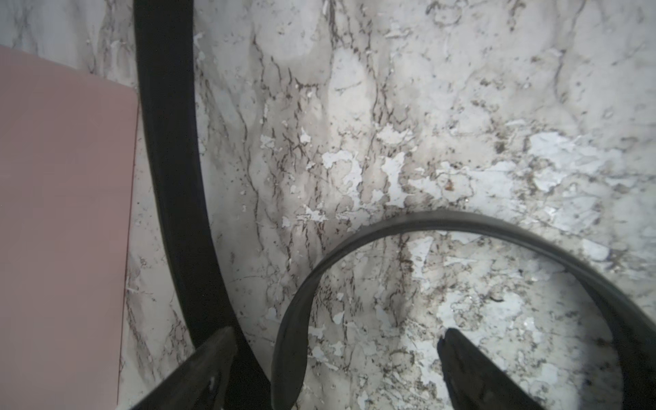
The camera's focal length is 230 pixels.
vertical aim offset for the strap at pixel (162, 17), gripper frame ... 121 millimetres up
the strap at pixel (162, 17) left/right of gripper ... Left
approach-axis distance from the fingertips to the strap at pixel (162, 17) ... 104 millimetres
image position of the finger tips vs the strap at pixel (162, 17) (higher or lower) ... Lower
